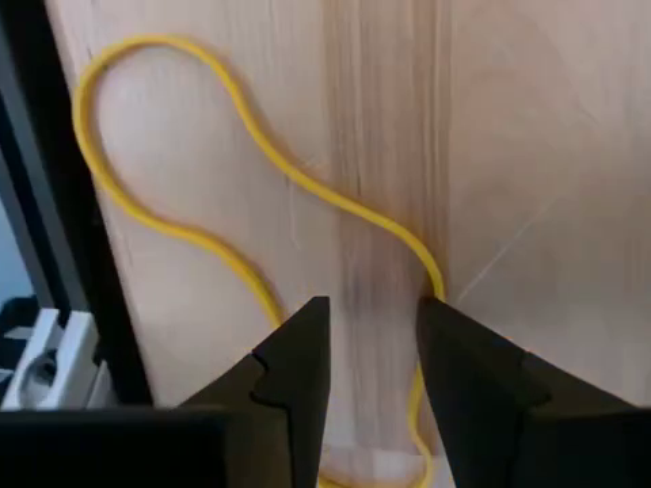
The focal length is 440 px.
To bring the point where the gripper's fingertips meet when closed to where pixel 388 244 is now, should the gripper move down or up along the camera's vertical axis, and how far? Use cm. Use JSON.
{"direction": "up", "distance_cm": 1.8}

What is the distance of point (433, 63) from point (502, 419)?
66mm

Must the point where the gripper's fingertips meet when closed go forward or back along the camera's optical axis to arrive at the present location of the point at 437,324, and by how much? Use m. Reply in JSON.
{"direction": "back", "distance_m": 0.020}

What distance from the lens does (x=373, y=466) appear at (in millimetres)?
130

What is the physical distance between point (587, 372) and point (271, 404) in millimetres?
82

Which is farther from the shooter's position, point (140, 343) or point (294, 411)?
point (140, 343)

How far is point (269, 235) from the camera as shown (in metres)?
0.111

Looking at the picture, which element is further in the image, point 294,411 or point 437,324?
point 437,324

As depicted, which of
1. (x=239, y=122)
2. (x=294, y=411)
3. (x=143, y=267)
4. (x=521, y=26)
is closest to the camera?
(x=294, y=411)

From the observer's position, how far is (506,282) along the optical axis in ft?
0.325

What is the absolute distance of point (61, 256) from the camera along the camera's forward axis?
0.125 metres

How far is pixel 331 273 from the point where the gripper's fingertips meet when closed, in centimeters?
1.6

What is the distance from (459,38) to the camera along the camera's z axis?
3.29 inches

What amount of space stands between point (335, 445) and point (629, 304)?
0.087 meters

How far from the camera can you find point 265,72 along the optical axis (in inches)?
3.77

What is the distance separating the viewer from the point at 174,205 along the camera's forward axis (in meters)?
0.115

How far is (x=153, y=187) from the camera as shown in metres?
0.115

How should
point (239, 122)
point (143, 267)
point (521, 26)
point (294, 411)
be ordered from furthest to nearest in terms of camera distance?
1. point (143, 267)
2. point (239, 122)
3. point (521, 26)
4. point (294, 411)

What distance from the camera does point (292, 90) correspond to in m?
0.096

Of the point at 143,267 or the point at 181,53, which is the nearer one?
the point at 181,53

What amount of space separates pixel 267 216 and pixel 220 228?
1.4 centimetres

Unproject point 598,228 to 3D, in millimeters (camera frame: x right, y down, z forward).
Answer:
(57, -3, 90)

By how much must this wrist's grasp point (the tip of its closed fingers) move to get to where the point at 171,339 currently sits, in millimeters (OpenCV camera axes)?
(-60, 11, 26)

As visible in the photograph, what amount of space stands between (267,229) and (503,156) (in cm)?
5.7

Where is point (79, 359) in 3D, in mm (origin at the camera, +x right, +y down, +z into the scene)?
(-69, 33, 126)

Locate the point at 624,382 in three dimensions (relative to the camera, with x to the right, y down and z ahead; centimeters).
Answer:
(7.0, 3.3, 10.1)

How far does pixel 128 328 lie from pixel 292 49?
9.6cm
